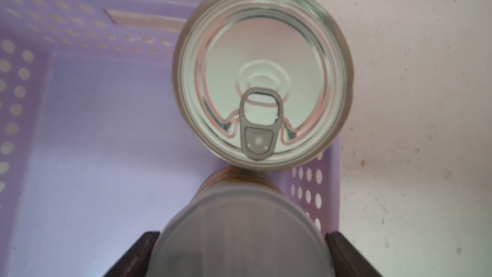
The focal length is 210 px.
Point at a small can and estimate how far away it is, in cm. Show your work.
Location: (263, 67)
Opposite edges: (172, 70), (352, 82)
Size in the image = √((352 - 172)² + (82 - 70)²) = 180 px
Physical size ≈ 9.0 cm
Distance from the camera = focal length × physical size / size in the image = 210 × 9.0 / 180 = 10.5 cm
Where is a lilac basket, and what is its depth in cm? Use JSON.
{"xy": [86, 159], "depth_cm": 19.2}
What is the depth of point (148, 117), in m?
0.201
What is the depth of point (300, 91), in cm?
10.2
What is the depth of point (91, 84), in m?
0.201
